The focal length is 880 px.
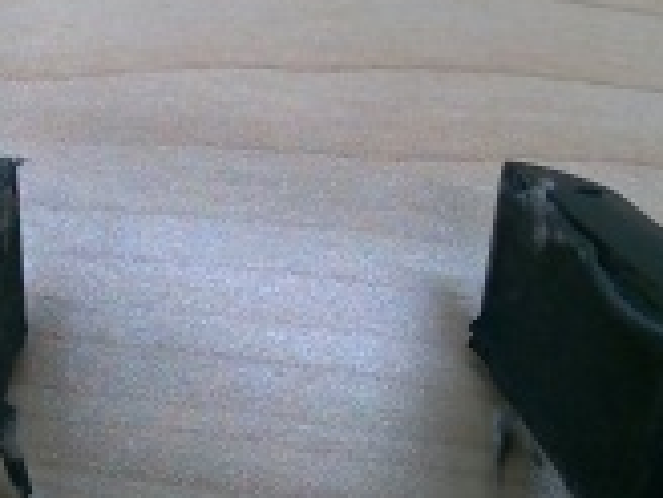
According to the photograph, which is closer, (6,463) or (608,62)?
(6,463)

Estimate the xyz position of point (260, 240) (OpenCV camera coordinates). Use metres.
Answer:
(-0.010, -0.001, 0.114)

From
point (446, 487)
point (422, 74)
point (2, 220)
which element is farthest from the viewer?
point (422, 74)

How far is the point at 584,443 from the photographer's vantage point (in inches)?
3.28

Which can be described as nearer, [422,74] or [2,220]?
[2,220]

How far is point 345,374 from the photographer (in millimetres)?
109

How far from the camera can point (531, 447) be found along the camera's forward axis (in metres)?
0.11

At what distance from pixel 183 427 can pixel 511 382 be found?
0.123 feet

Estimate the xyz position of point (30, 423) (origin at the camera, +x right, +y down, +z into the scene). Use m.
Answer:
(-0.035, 0.021, 0.100)

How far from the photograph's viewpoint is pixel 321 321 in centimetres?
11.1

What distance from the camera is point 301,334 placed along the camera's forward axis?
0.361 feet

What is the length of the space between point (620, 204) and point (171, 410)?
0.176 feet

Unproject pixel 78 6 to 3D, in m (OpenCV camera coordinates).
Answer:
(-0.038, -0.037, 0.126)

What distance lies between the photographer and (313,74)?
5.00 inches

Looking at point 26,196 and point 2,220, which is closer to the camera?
point 2,220

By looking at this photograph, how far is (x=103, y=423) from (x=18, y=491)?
0.040 ft

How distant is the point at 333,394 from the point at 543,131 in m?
0.05

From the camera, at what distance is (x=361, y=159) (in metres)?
0.12

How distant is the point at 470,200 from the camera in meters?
0.12

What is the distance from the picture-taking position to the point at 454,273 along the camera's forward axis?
11.7cm

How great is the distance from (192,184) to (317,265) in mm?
20

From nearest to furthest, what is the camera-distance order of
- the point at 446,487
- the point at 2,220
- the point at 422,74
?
the point at 2,220, the point at 446,487, the point at 422,74
